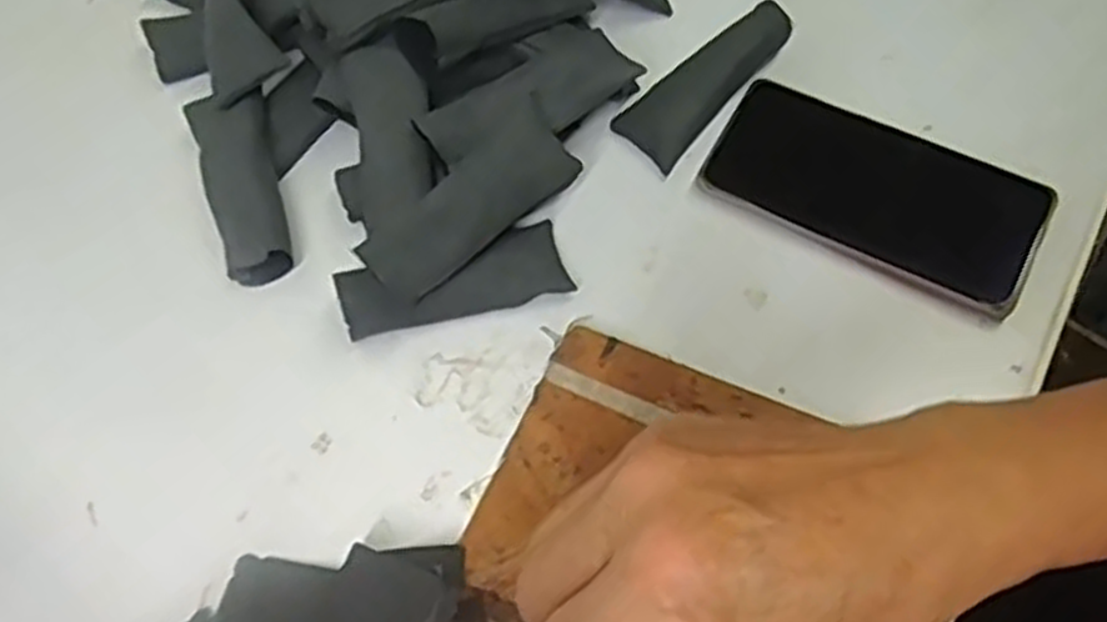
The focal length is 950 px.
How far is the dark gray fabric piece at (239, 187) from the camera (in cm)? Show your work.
Edges: (212, 97), (249, 285)
Physical size parallel to the image plane ≈ 9.6 cm
Apparent size = √((249 - 212)² + (285 - 97)²) = 192 px
Depth = focal length × physical size / apparent size = 950 × 9.6 / 192 = 47.5 cm
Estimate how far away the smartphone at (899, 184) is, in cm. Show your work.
Edges: (724, 129), (1032, 256)
Physical size parallel to the image plane ≈ 16.4 cm
Apparent size = √((1032 - 724)² + (256 - 129)²) = 333 px
Depth = focal length × physical size / apparent size = 950 × 16.4 / 333 = 46.8 cm
